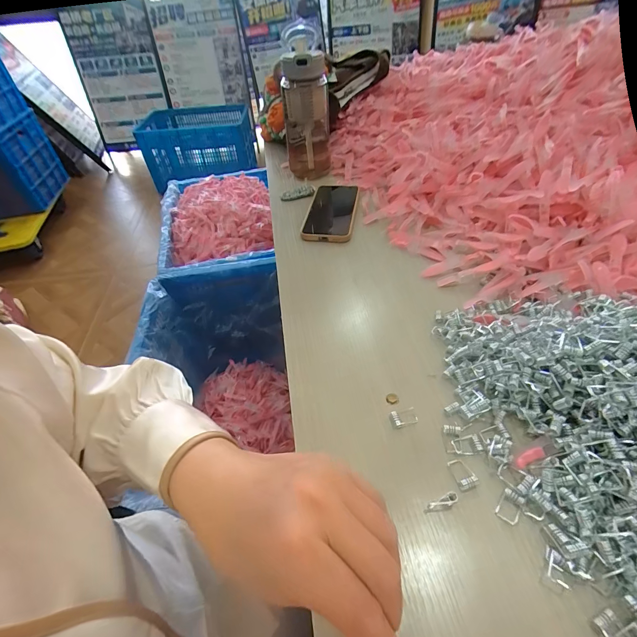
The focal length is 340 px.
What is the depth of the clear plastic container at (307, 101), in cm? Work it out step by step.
Opposite edges: (302, 24), (307, 179)
Real span ~ 27.9 cm
Apparent span = sqrt((307 - 302)**2 + (179 - 24)**2) = 155 px
Depth = focal length * real span / apparent span = 340 * 27.9 / 155 = 61.2 cm
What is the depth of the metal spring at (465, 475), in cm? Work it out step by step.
Opposite edges: (455, 459), (471, 489)
Real span ~ 2.7 cm
Apparent span = sqrt((471 - 455)**2 + (489 - 459)**2) = 34 px
Depth = focal length * real span / apparent span = 340 * 2.7 / 34 = 27.0 cm
